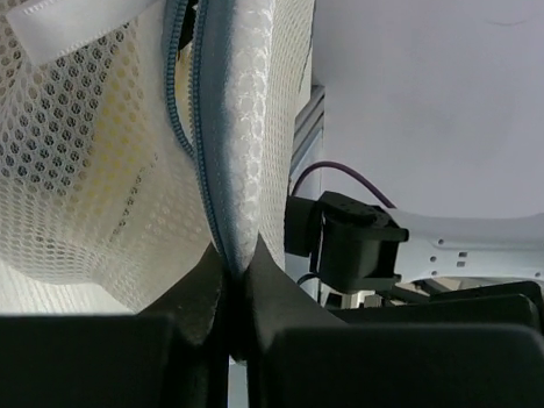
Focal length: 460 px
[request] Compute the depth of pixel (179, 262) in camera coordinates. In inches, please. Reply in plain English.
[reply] From the lens, pixel (179, 262) is about 6.2 inches away.
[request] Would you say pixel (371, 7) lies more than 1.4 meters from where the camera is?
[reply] No.
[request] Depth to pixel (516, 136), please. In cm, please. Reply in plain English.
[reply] Along the camera's viewing axis, pixel (516, 136) is 67.9 centimeters out.
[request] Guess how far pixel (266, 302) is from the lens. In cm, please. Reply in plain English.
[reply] From where the picture was taken, pixel (266, 302) is about 8.7 centimeters away.
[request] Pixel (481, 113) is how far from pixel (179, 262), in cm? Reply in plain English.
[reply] The Euclidean distance from pixel (179, 262) to pixel (481, 113) measures 63.5 centimeters.
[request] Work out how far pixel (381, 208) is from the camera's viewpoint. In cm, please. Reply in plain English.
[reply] Seen from the camera, pixel (381, 208) lies at a depth of 46.6 centimeters.
